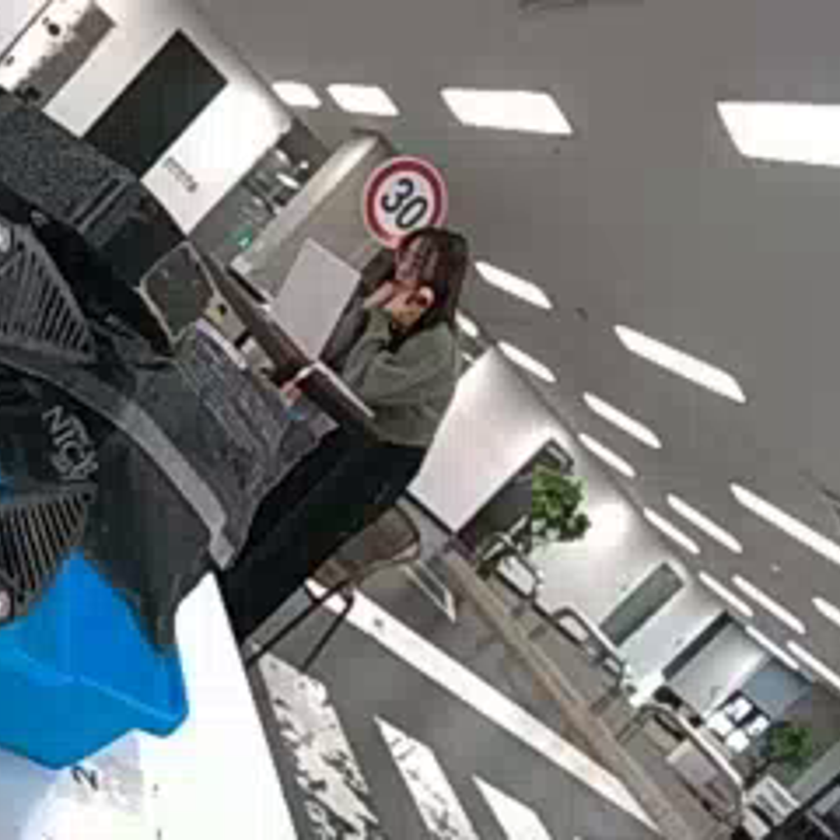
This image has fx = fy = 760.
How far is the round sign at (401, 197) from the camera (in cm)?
367.3
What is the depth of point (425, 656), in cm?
463.7
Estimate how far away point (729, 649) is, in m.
6.617
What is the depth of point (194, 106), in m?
6.728
